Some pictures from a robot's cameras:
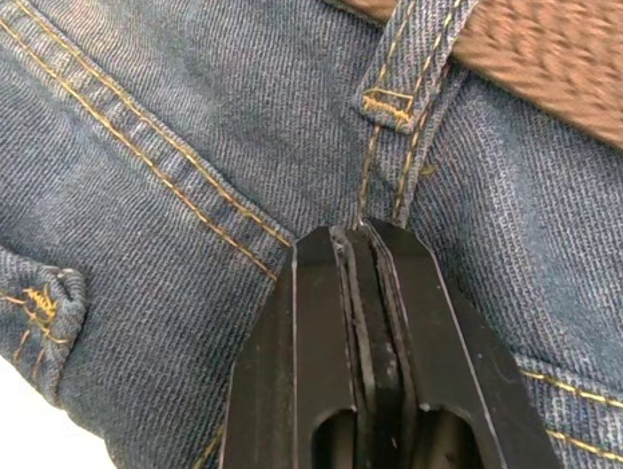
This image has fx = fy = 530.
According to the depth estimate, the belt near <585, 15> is 3.5 in from the camera.
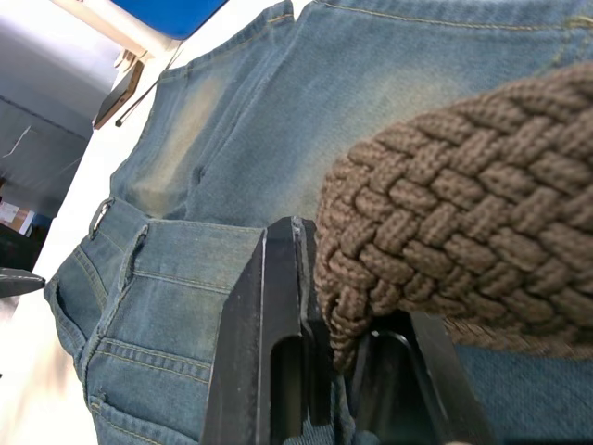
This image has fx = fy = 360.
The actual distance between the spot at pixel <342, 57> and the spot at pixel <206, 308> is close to 7.3 in.
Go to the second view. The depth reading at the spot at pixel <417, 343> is 2.3 in.
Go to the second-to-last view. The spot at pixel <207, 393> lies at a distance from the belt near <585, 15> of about 3.7 in.
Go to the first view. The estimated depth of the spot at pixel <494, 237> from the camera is 3.4 in.
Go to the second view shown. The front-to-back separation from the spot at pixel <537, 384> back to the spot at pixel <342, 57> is 5.6 in.
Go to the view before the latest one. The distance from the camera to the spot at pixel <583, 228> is 3.5 in.
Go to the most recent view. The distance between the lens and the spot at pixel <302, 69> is 10.6 in.
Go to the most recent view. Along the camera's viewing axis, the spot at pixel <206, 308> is 8.0 in out.
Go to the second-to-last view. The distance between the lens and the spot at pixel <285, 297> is 2.7 in.
